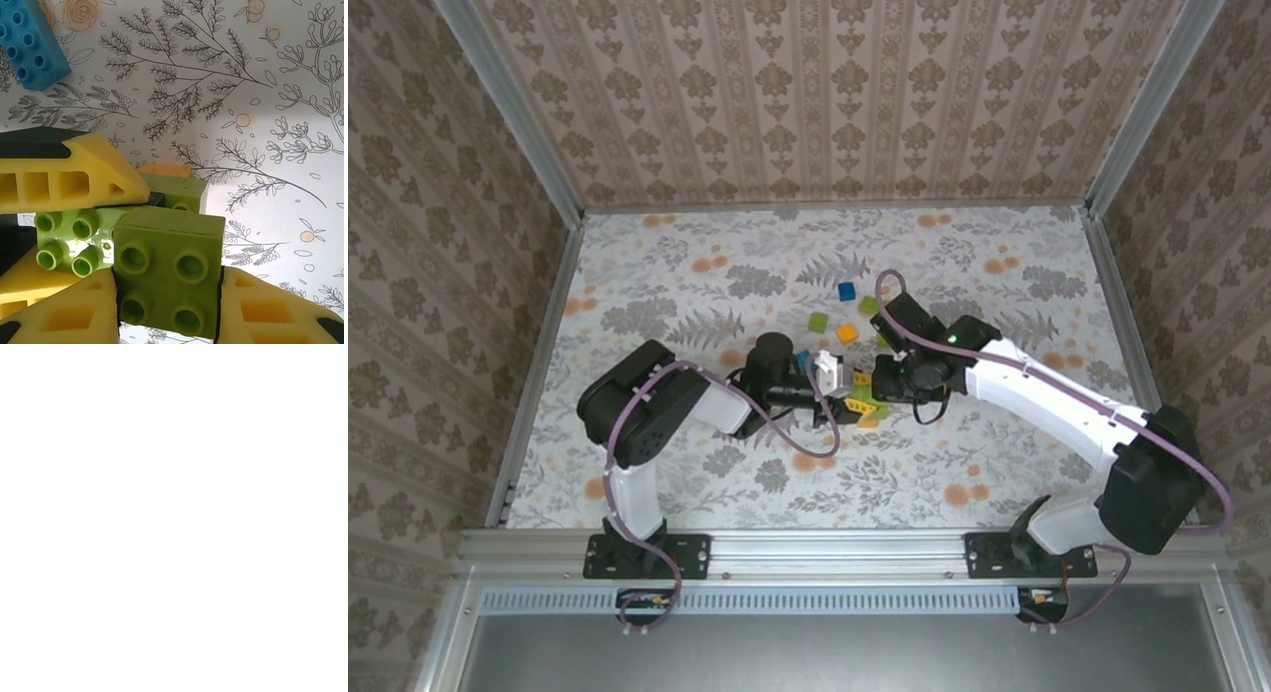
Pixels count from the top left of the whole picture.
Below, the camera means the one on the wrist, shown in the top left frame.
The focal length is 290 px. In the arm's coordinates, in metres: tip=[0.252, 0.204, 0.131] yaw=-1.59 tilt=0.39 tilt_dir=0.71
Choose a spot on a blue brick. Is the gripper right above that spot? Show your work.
Blue brick: pixel (28, 44)
Spot straight below the gripper: (167, 285)
Error right in the picture: about -0.120 m
Error up in the picture: about 0.109 m
Picture right, in the arm's axes = (cos(yaw), sin(yaw)) = (cos(-1.59), sin(-1.59)) = (-0.019, -1.000)
Picture up, in the arm's axes = (-sin(yaw), cos(yaw)) = (1.000, -0.019)
Move = error right * picture right + error up * picture up = -0.120 * (-0.019, -1.000) + 0.109 * (1.000, -0.019) = (0.111, 0.118) m
Goal = tip + move = (0.252, 0.204) + (0.111, 0.118) = (0.363, 0.322) m
Distance to move = sqrt(0.111^2 + 0.118^2) = 0.162 m
Lined up (within 0.02 m)? 0.162 >= 0.02, so no
